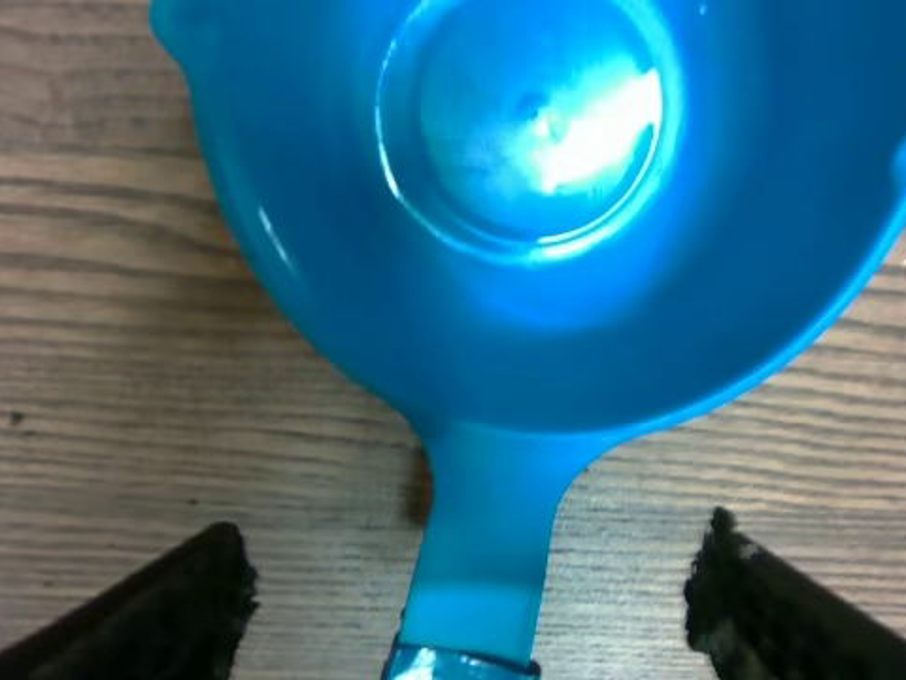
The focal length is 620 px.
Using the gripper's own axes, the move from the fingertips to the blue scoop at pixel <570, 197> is 17 millimetres to the right, 46 millimetres up and 45 millimetres forward.
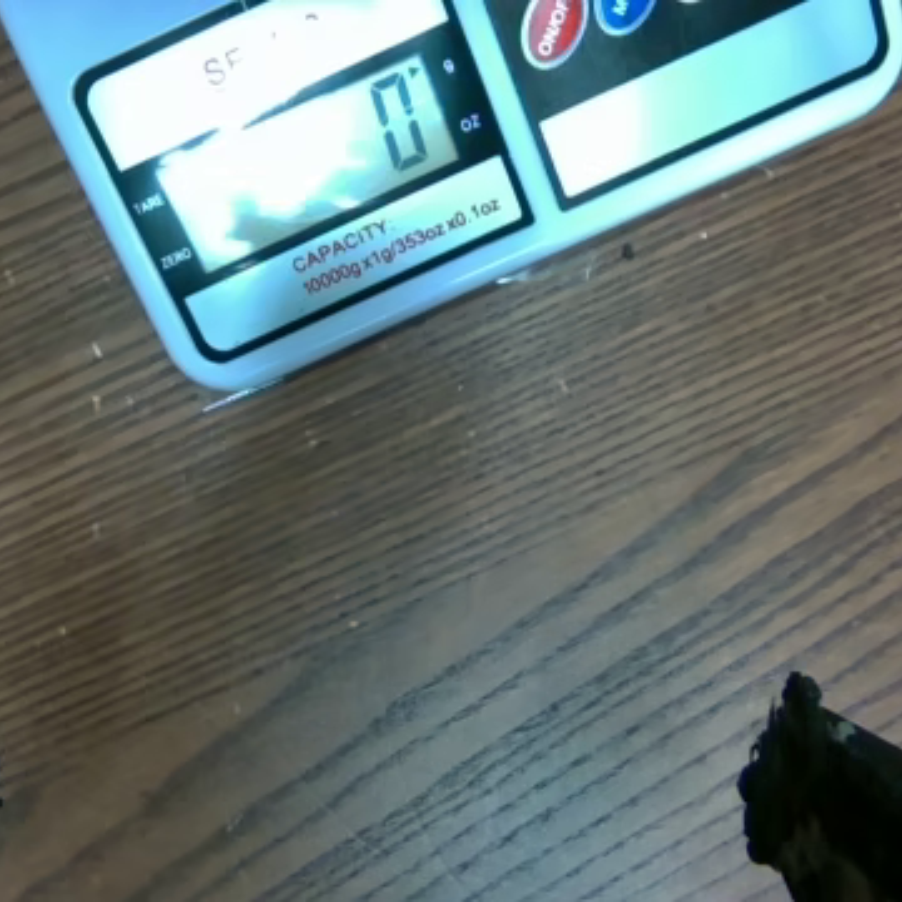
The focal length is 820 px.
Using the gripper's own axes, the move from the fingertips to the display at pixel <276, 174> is 20 millimetres to the left, 53 millimetres up and 85 millimetres forward.
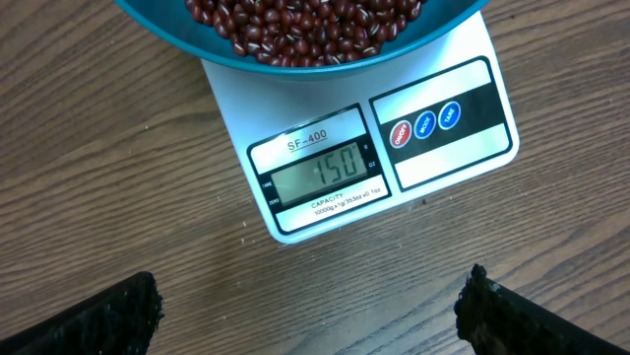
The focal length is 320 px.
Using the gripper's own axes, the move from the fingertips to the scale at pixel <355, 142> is 23 millimetres to the right, 11 millimetres up and 99 millimetres forward.
